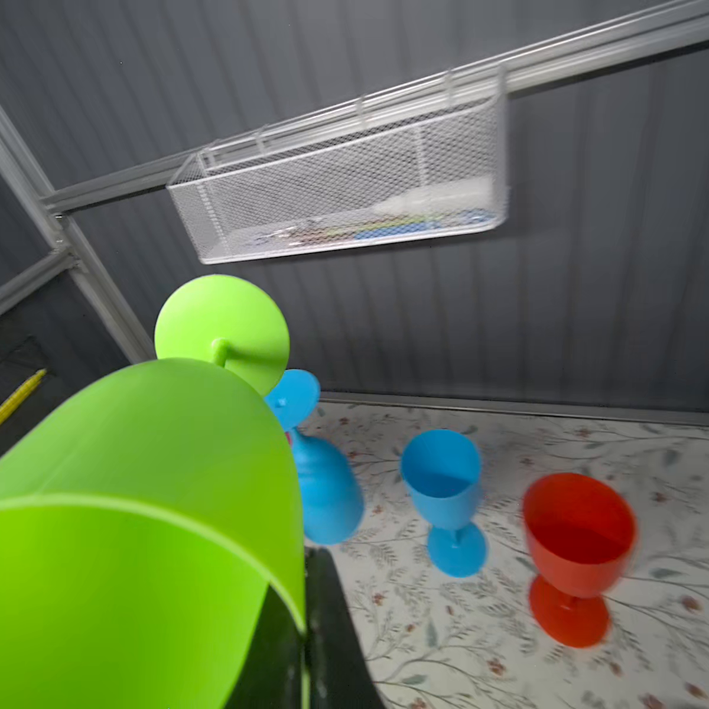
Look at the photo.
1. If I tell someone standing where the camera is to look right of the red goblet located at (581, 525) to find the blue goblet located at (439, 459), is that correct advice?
no
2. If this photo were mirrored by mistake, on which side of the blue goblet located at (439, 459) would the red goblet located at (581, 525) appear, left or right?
left
